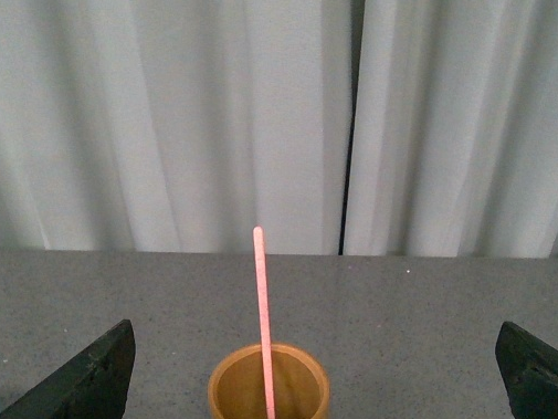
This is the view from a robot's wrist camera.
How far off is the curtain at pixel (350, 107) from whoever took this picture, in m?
0.583 m
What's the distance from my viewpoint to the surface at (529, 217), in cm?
63.9 cm
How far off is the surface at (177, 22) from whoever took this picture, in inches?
20.7 in
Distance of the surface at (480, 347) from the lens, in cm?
48.6 cm
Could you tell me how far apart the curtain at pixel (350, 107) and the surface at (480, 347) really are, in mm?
330 mm
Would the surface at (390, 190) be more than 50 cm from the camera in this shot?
Yes
